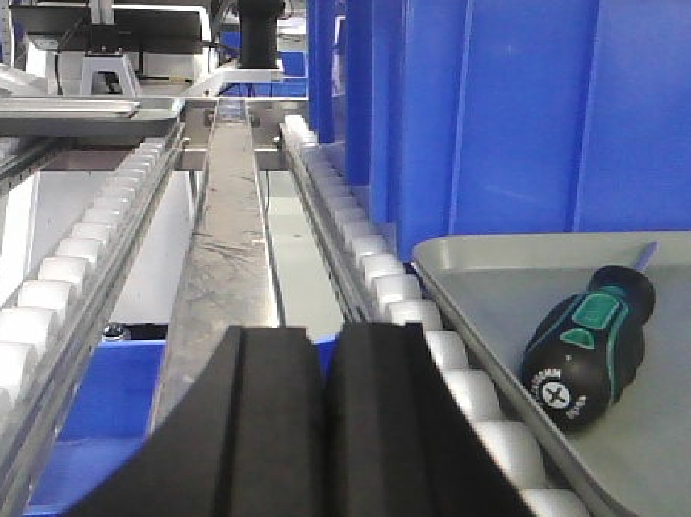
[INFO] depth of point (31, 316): 0.334m
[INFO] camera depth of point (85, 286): 0.396m
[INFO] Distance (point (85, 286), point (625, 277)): 0.262m
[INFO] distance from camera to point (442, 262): 0.382m
